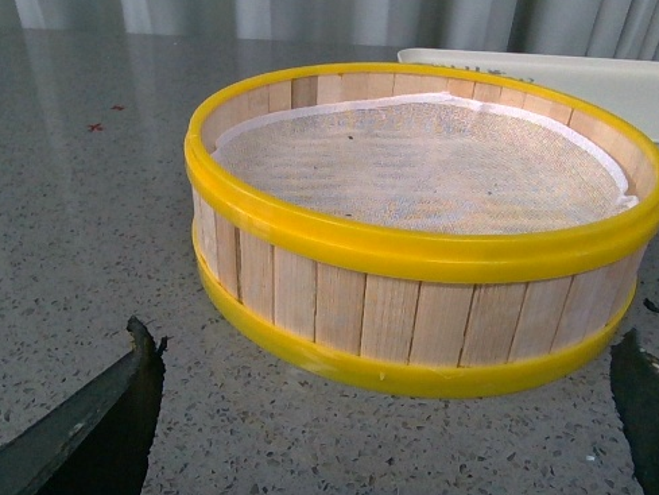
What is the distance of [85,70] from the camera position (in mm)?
550

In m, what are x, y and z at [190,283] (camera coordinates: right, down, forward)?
(-0.064, 0.017, 0.250)

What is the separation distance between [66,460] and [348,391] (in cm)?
13.9

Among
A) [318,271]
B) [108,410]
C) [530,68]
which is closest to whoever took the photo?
[108,410]

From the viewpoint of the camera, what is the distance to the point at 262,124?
314 mm

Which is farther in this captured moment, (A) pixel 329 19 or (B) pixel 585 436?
(A) pixel 329 19

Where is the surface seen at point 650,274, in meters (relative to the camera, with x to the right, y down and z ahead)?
(0.166, 0.014, 0.275)

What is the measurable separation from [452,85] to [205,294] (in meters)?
0.210

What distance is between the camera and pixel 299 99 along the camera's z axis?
13.21 inches

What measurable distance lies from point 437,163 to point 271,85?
0.350 ft

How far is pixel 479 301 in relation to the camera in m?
0.176

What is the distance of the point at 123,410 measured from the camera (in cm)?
8.2

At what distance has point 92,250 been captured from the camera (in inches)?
10.61

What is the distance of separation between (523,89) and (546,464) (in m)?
0.228

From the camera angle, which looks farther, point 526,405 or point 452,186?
point 452,186

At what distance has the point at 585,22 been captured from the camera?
676mm

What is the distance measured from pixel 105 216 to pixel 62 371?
11.9cm

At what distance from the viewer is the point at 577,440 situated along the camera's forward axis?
0.184m

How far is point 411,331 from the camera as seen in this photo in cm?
18.3

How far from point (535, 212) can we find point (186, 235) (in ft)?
0.588

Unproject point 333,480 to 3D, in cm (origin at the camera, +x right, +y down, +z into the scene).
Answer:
(0.1, 7.3, 16.7)

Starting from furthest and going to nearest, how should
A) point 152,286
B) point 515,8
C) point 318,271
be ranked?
1. point 515,8
2. point 152,286
3. point 318,271
